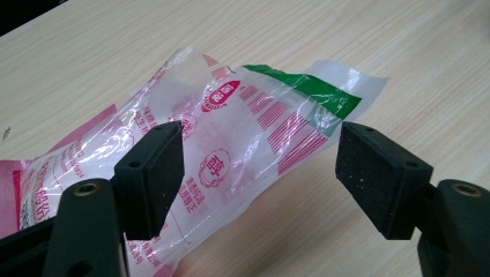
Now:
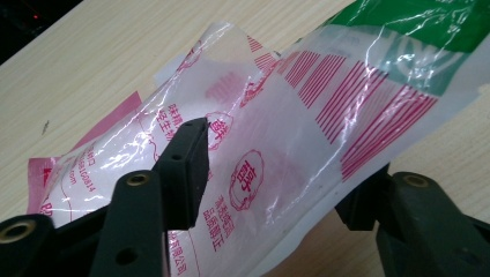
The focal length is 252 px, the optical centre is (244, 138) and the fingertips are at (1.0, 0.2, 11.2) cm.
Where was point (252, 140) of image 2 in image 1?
[219, 141]
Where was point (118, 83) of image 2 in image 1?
[88, 95]
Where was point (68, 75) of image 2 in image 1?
[32, 84]
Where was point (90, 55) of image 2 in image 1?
[56, 67]
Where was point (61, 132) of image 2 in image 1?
[26, 137]
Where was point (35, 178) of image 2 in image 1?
[5, 179]
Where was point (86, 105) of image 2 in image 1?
[53, 114]
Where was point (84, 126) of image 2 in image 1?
[53, 133]
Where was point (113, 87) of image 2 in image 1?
[83, 98]
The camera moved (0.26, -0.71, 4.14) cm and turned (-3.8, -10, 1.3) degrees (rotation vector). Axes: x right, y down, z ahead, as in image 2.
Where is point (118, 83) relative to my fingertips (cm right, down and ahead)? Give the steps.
In image 1: (88, 95)
Lens distortion: small
With the camera's turn undone = (88, 95) rotated by (3.8, 10, -1.3) degrees = (141, 85)
Parallax in x = 141 − 118 = 23 px
Pixels from centre = 141 − 244 = -103 px
Depth = (focal length × move right − pixels from centre × move ahead) ÷ parallax = (252 × 0.26 − (-103) × 4.14) ÷ 23 = (65.52 − (-426.42)) ÷ 23 = 491.94 ÷ 23 = 21.4 cm
Right of the camera = (x − centre x) × depth ÷ focal length = (118 − 244) × 21.4 ÷ 252 = -10.7 cm
Down from the camera = (y − centre y) × depth ÷ focal length = (83 − 138) × 21.4 ÷ 252 = -4.7 cm
Offset = (right, down, depth) − fingertips = (-10.7, -4.7, 21.4) − (1.0, 0.2, 11.2) = (-11.7, -4.9, 10.2) cm
Between the fingers? no
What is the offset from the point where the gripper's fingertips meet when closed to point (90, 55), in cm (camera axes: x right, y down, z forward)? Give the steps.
In image 1: (56, 67)
Lens distortion: small
With the camera's turn undone = (56, 67) rotated by (3.8, 10, -1.3) degrees = (113, 61)
Parallax in x = 113 − 90 = 23 px
Pixels from centre = 113 − 244 = -131 px
Depth = (focal length × move right − pixels from centre × move ahead) ÷ parallax = (252 × 0.26 − (-131) × 4.14) ÷ 23 = (65.52 − (-542.34)) ÷ 23 = 607.86 ÷ 23 = 26.4 cm
Right of the camera ≈ -16.4 cm
Down from the camera ≈ -8.8 cm
Offset = (right, down, depth) − fingertips = (-16.4, -8.8, 26.4) − (1.0, 0.2, 11.2) = (-17.4, -9.0, 15.2) cm
Between the fingers? no
